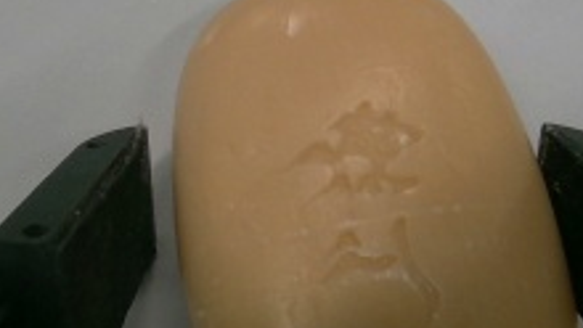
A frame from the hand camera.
Depth to the orange-tan soap bar near (372, 210), please. Answer: 80 mm
Depth to point (276, 167), please. Answer: 83 mm
Depth to point (512, 144), please. Answer: 87 mm
Depth to point (242, 242), please. Answer: 81 mm
Depth to point (72, 3), please. Answer: 116 mm
Depth to point (242, 276), please. Answer: 80 mm
From this vantage point, how far off is point (160, 249)? Answer: 91 mm
